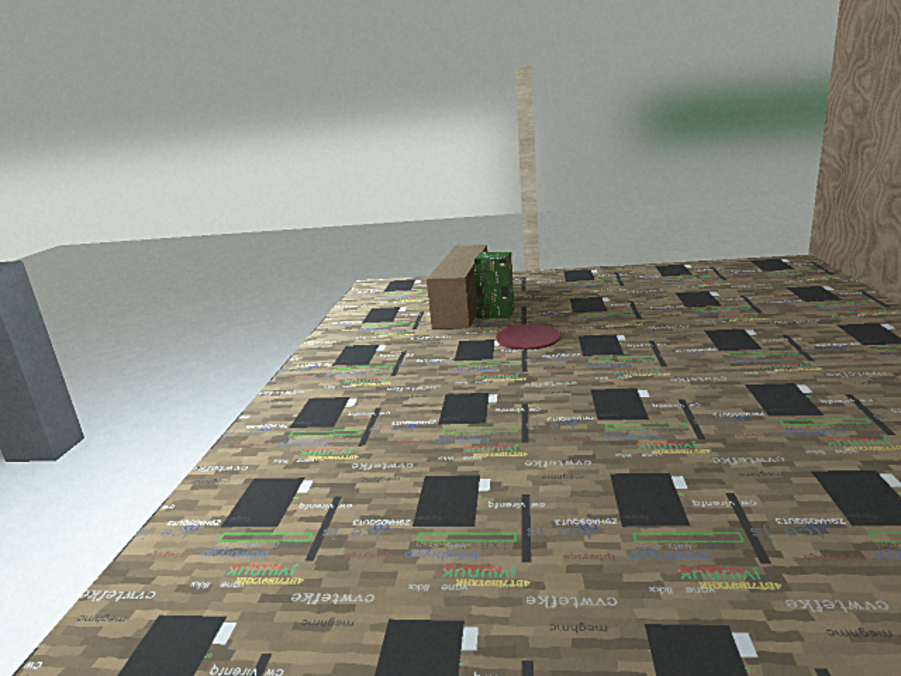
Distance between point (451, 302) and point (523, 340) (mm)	136 mm
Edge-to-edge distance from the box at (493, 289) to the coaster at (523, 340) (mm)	44 mm
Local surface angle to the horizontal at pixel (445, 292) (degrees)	90 degrees
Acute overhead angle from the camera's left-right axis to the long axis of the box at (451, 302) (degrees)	78 degrees
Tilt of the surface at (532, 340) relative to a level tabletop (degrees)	1 degree
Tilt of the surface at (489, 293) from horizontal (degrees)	90 degrees
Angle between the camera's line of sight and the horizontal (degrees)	21 degrees
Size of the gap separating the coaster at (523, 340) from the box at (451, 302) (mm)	56 mm
